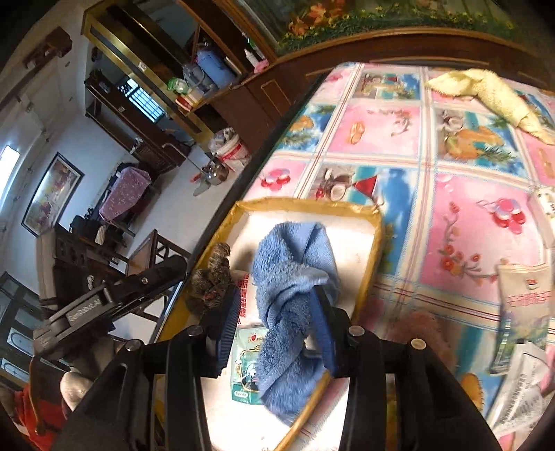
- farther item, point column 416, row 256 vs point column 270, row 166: point column 270, row 166
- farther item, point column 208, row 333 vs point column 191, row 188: point column 191, row 188
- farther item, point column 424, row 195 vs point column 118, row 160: point column 118, row 160
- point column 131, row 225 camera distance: 3299 millimetres
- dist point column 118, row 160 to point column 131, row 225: 1708 millimetres
